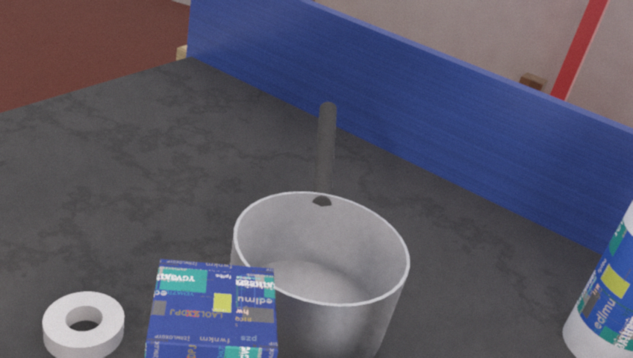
What's the range from the camera to the spot at pixel column 613, row 351 (cm)?
=> Looks like 65 cm.
Estimate the camera's range to the spot at pixel column 255, row 300. Measure in cm.
=> The spot at pixel column 255, row 300 sits about 37 cm away.
Which is the closer of the two, the spot at pixel column 210, row 280 or the pot @ column 325, row 262?
=> The spot at pixel column 210, row 280 sits closer.
Compare the depth of the spot at pixel column 160, row 350 and the spot at pixel column 185, row 222; which is closer to the camera?
=> I'd say the spot at pixel column 160, row 350.
Q: distance between the pot @ column 325, row 262 and the spot at pixel column 160, row 350 (cm)?
=> 40 cm
whats closer to the camera the spot at pixel column 310, row 338 or the spot at pixel column 213, row 252
=> It looks like the spot at pixel column 310, row 338 is nearer.
